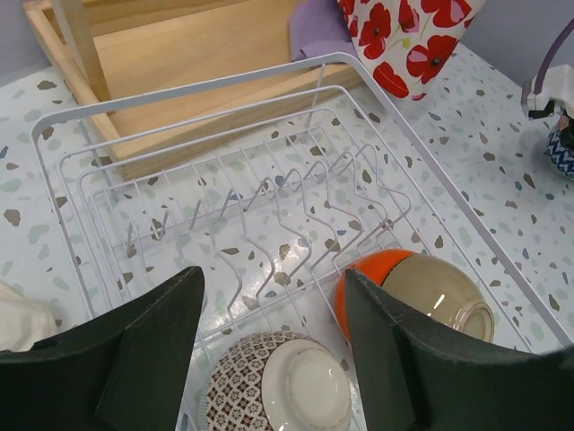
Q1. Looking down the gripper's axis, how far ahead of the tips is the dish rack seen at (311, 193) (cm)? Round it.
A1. 22 centimeters

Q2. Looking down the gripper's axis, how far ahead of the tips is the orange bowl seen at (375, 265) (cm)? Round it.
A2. 9 centimeters

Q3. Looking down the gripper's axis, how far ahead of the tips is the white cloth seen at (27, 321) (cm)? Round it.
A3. 4 centimeters

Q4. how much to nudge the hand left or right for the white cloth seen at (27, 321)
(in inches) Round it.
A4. 8 inches to the left

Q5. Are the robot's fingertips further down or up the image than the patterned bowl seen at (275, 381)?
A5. up

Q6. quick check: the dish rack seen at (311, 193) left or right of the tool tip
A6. right

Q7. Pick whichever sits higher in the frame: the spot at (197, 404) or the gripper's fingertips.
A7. the gripper's fingertips

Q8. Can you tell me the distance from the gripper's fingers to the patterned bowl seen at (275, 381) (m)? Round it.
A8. 0.11 meters

